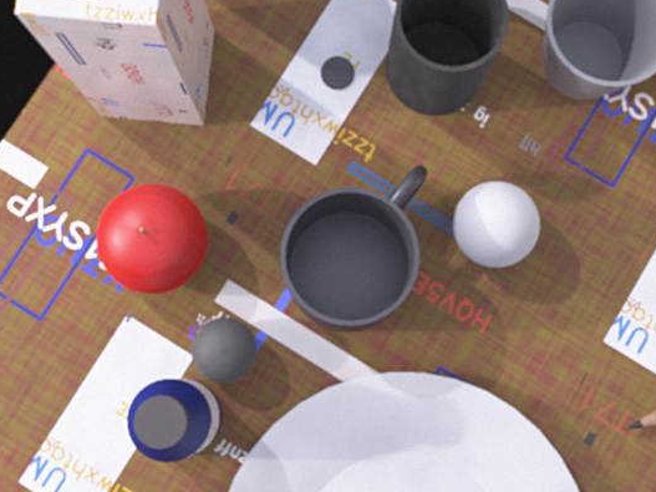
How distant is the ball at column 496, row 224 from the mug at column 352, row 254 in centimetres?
10.4
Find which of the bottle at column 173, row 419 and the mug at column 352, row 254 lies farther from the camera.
mug
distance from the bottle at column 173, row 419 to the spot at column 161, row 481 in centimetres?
11.4
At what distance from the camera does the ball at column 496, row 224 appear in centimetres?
67.6
